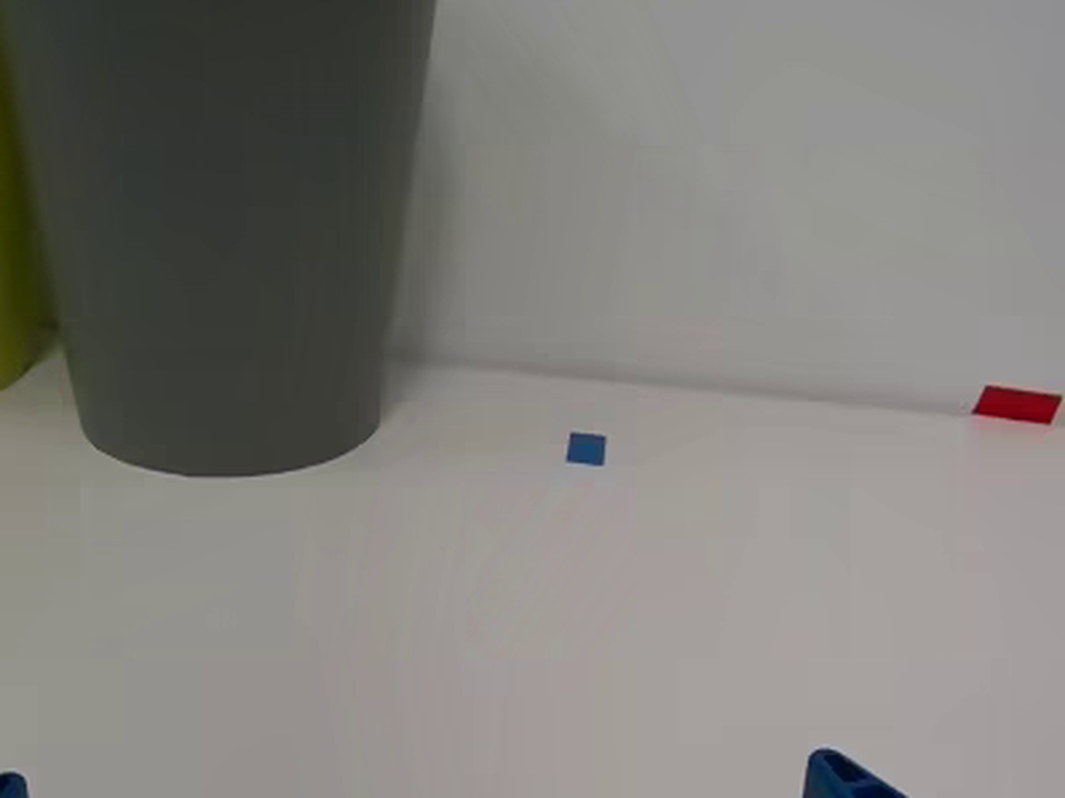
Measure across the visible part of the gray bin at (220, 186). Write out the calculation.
Physical span ~ 16.3 cm
Opposite edges: (35, 193), (401, 216)
Span in pixels = sqrt((401 - 35)**2 + (216 - 193)**2) = 367 px
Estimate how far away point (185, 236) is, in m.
0.438
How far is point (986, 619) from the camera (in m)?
0.413
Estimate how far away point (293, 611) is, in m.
0.396
